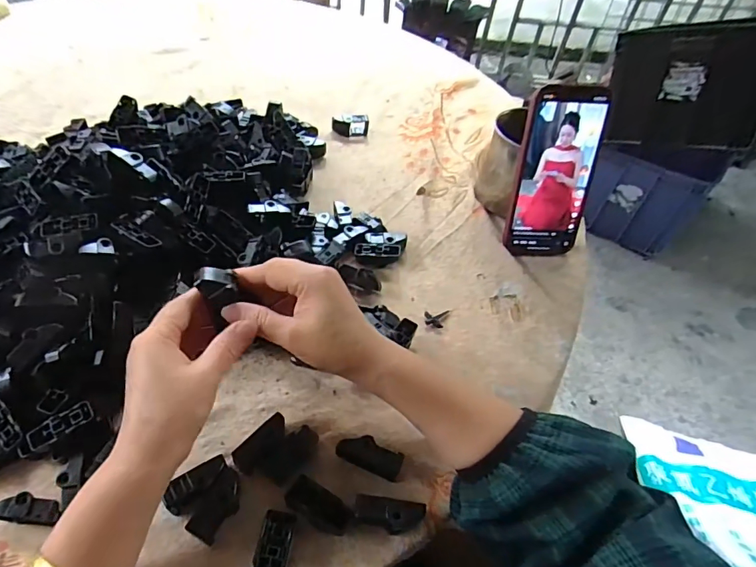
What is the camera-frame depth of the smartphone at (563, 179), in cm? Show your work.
Edge pixels: (574, 83), (539, 255)
True span across the line of sight ≈ 17.6 cm
Span in pixels = √((574 - 539)² + (255 - 83)²) = 176 px
Focal length ≈ 450 px
Distance from the camera = focal length · true span / span in pixels = 450 · 17.6 / 176 = 45.0 cm
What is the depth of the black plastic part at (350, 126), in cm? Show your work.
Edge pixels: (331, 127), (369, 126)
True span across the line of sight ≈ 5.1 cm
Span in pixels = √((369 - 331)² + (127 - 126)²) = 38 px
Distance from the camera = focal length · true span / span in pixels = 450 · 5.1 / 38 = 60.4 cm
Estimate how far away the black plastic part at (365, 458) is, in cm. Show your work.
Edge pixels: (337, 443), (401, 471)
True span across the line of sight ≈ 5.3 cm
Span in pixels = √((401 - 337)² + (471 - 443)²) = 70 px
Distance from the camera = focal length · true span / span in pixels = 450 · 5.3 / 70 = 34.1 cm
